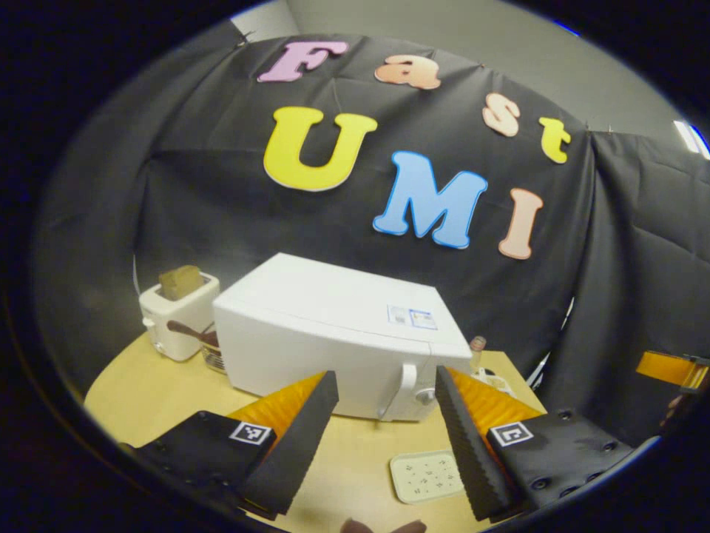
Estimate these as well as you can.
sensor-to-white microwave at pixel (313, 326) distance (cm) = 33.7
range point (444, 374) to the white microwave at pixel (313, 326) (cm) = 24.4
nearer item, point (328, 238) vs point (296, 292) = point (296, 292)
3D distance between point (268, 161) and point (252, 222) (cm) = 24.1
viewer distance to point (444, 374) (cm) = 12.3
point (252, 222) distance from lens (cm) = 74.4
measured depth of point (326, 115) (cm) = 65.7
point (268, 161) distance to camera (cm) = 68.5
